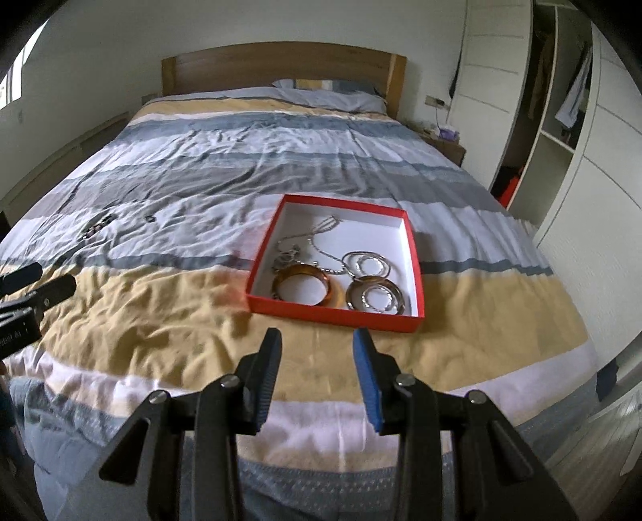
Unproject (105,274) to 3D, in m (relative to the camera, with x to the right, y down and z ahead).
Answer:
(-0.337, 0.007, 0.285)

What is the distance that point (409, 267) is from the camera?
335mm

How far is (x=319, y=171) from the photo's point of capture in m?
0.549

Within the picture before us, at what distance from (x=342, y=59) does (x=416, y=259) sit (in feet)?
5.754

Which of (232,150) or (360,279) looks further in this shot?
(232,150)

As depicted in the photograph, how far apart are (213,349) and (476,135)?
6.328 feet

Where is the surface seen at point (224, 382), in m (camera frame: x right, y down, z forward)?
(-0.032, 0.039, 0.075)

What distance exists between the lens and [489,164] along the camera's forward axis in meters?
1.216

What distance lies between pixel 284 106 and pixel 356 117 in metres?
0.420

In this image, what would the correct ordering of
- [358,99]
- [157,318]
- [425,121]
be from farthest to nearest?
[425,121]
[358,99]
[157,318]

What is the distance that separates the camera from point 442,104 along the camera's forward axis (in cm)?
150.0

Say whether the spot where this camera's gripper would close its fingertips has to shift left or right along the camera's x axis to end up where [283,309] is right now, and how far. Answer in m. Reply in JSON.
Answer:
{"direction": "left", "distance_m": 0.039}

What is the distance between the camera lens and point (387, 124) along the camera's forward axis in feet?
3.571

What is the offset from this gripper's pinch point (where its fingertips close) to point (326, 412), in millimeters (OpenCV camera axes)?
(8, 94, 70)

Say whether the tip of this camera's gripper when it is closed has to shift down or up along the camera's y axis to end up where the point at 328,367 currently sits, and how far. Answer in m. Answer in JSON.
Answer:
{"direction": "down", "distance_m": 0.063}

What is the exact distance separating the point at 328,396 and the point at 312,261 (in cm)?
18.9

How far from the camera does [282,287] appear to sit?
31.2cm

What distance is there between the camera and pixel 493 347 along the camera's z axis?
254 mm

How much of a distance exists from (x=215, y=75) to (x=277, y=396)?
199.8 cm

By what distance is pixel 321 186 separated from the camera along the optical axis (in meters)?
0.494

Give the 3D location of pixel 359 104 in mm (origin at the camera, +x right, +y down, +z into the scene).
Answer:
(265, -1034, 1275)

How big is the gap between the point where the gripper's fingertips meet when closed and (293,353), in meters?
0.132

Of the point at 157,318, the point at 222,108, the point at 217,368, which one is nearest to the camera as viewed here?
the point at 217,368

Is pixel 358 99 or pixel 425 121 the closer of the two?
pixel 358 99

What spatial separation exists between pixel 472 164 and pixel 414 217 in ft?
4.857

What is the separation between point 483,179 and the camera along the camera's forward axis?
4.265 ft

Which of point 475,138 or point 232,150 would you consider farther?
point 475,138
